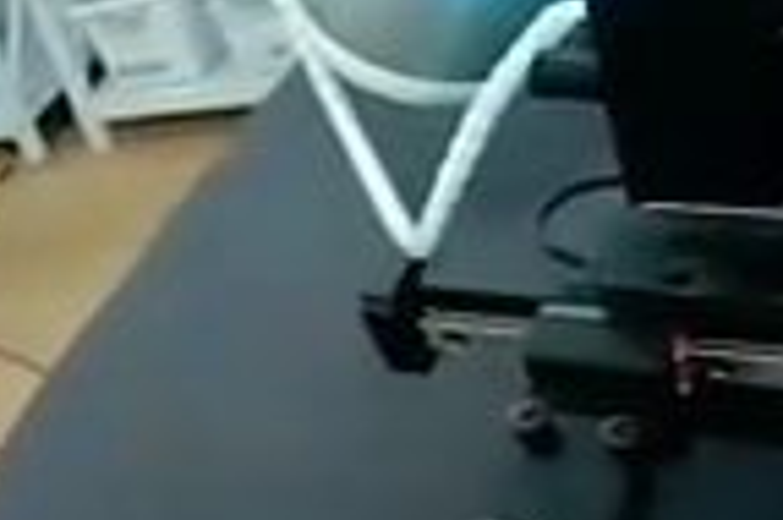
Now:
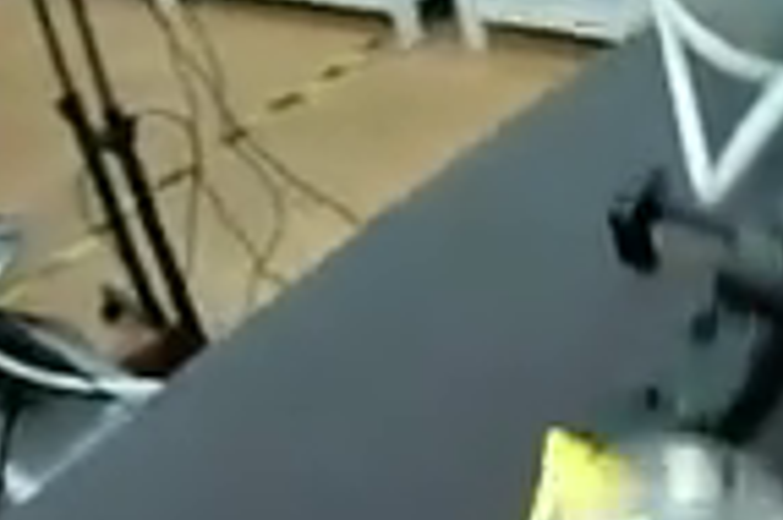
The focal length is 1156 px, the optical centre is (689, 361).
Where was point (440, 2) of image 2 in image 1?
[58, 113]
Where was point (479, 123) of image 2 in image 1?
[138, 224]
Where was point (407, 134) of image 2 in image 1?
[60, 258]
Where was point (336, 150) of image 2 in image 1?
out of view
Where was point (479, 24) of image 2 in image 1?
[100, 126]
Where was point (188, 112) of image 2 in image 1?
out of view
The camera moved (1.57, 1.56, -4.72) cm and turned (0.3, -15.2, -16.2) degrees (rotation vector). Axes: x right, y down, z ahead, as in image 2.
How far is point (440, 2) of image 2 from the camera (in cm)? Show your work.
In image 1: (58, 113)
Lens distortion: too large to triangulate
Depth ≈ 266.6 cm
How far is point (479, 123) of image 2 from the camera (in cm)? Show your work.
In image 1: (138, 224)
Lens distortion: too large to triangulate
Depth ≈ 221.4 cm
